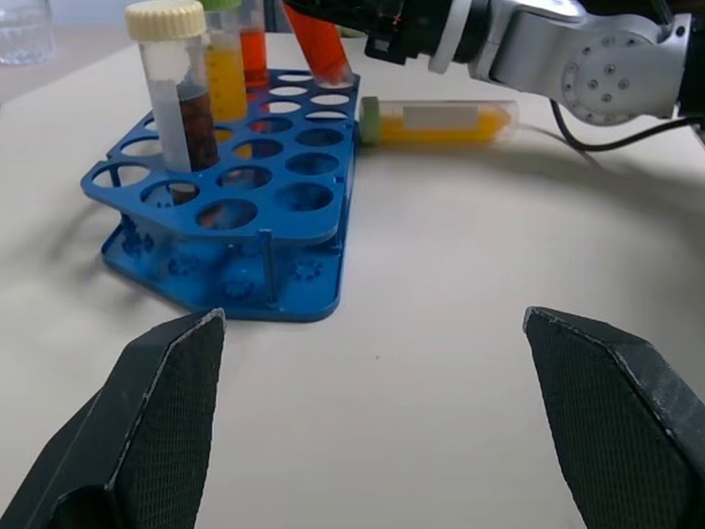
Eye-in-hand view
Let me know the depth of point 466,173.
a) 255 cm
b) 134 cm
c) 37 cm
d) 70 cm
c

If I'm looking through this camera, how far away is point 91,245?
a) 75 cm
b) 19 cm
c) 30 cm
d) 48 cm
c

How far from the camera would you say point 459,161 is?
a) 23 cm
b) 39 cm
b

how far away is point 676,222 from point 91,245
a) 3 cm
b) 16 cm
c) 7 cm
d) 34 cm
d

